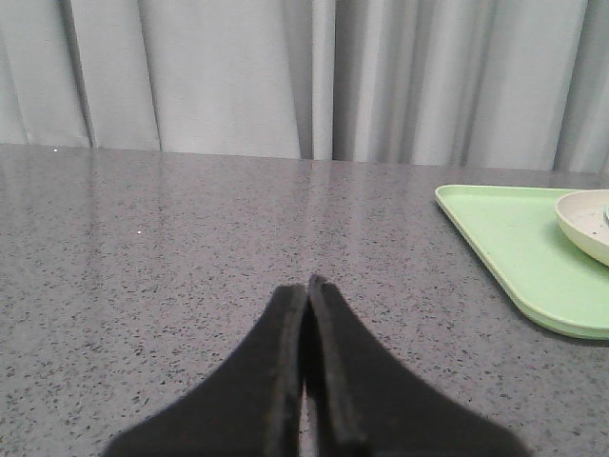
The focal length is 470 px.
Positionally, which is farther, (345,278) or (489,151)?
(489,151)

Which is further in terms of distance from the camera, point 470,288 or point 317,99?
point 317,99

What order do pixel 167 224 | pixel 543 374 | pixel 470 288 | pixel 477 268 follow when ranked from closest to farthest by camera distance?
pixel 543 374
pixel 470 288
pixel 477 268
pixel 167 224

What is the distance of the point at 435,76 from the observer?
615 millimetres

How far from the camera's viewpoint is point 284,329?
0.302ft

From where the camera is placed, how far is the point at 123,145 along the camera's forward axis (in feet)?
2.135

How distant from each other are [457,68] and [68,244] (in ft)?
1.639

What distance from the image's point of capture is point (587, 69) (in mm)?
613

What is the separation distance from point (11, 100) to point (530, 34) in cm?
68.3

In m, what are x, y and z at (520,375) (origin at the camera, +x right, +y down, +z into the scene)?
(0.112, 0.088, 0.246)

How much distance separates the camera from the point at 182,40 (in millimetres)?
601

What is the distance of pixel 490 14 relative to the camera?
1.976 ft

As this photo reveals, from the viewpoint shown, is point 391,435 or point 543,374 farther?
point 543,374

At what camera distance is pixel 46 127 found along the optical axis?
2.108 feet

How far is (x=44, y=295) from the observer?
0.298 metres

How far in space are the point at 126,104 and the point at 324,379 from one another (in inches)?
24.55

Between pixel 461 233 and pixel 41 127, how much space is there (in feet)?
1.848

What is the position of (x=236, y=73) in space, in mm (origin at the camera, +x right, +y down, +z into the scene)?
(-90, -175, 613)

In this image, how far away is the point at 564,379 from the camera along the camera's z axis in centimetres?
24.4

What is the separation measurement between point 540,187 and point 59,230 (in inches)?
20.69

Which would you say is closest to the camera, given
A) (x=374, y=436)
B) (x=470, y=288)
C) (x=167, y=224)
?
(x=374, y=436)

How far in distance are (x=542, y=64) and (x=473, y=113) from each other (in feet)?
0.333

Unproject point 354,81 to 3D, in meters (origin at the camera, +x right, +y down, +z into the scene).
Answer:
(0.066, -0.170, 0.630)
